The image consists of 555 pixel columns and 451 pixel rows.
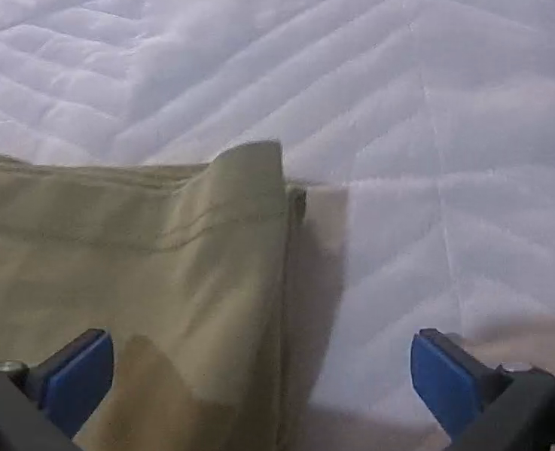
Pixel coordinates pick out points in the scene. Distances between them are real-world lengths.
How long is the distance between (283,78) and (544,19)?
117mm

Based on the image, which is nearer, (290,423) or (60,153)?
(290,423)

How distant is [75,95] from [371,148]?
145 mm

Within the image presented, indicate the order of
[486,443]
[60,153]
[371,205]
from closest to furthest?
1. [486,443]
2. [371,205]
3. [60,153]

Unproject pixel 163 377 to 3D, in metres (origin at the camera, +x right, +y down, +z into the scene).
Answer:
(-0.031, 0.042, 0.148)

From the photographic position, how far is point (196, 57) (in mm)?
244

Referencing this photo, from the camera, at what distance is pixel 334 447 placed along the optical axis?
169 mm

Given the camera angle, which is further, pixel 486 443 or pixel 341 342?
pixel 341 342

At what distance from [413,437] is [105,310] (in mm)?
102

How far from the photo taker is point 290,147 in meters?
0.214

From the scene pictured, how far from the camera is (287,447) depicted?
6.75 inches

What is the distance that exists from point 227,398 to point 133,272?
0.047 meters

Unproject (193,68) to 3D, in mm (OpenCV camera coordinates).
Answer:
(-37, -70, 242)

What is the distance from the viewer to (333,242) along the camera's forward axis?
19.6 cm

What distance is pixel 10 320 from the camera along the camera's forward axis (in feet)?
0.533

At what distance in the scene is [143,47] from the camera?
0.255m

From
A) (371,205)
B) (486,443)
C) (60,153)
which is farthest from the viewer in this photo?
(60,153)

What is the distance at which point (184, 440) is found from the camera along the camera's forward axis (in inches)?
5.45

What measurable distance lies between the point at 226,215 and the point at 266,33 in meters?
0.117

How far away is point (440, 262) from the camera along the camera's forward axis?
0.184m

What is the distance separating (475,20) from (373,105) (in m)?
0.062

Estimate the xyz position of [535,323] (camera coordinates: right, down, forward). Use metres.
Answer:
(0.084, 0.032, 0.168)

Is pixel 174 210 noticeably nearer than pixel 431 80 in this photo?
Yes
